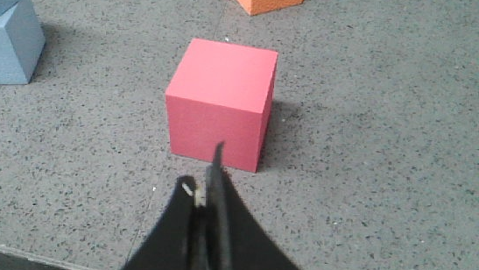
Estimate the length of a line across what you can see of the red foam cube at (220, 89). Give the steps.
Actual span ≈ 8.2 cm
Opposite edges: (205, 159), (230, 44)
Apparent span = √((230 - 205)² + (159 - 44)²) = 118 px
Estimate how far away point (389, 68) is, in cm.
36.8
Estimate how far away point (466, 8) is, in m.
0.43
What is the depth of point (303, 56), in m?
0.38
